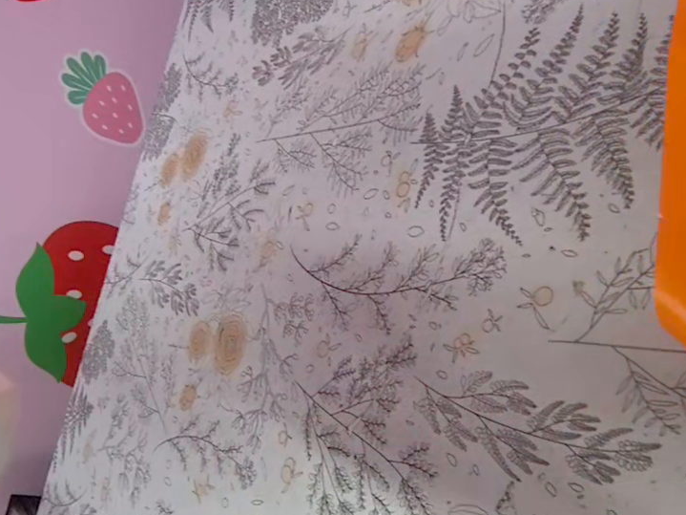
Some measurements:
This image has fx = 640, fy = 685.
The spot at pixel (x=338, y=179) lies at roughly thirty-nine centimetres from the camera.
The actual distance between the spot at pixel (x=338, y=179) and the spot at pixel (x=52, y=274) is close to forty centimetres.
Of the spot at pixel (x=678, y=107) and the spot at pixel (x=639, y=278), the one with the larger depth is the spot at pixel (x=639, y=278).
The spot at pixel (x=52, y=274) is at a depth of sixty-five centimetres.
